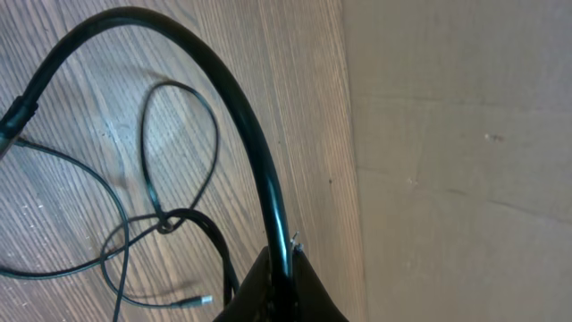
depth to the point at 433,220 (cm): 50.1
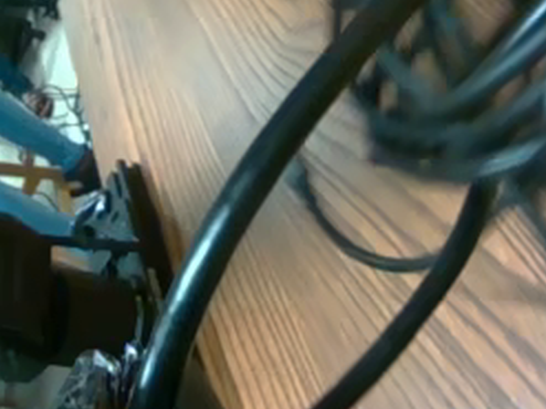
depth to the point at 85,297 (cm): 44.3
